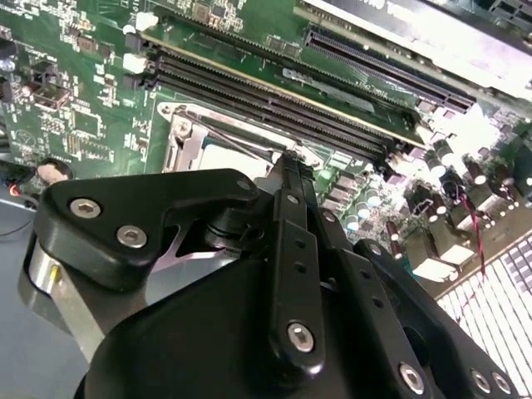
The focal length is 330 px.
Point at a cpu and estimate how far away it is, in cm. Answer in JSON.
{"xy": [226, 155], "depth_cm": 19.7}
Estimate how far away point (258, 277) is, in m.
0.08
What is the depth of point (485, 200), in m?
0.19
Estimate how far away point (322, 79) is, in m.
0.16
